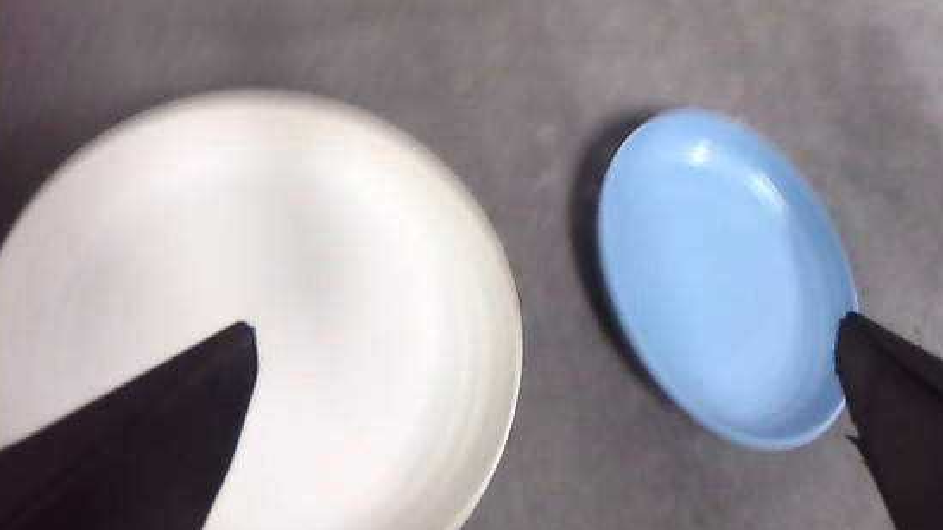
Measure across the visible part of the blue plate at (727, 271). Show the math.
True span ≈ 19.6 cm
Edge pixels: (649, 122), (809, 441)
Span in the image = √((809 - 649)² + (441 - 122)²) = 357 px
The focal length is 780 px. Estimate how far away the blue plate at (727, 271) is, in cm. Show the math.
Depth = focal length · true span / span in the image = 780 · 19.6 / 357 = 42.8 cm
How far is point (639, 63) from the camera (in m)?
0.524
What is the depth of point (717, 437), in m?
0.429
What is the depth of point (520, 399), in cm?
37.3
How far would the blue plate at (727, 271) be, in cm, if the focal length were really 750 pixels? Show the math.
Depth = focal length · true span / span in the image = 750 · 19.6 / 357 = 41.2 cm
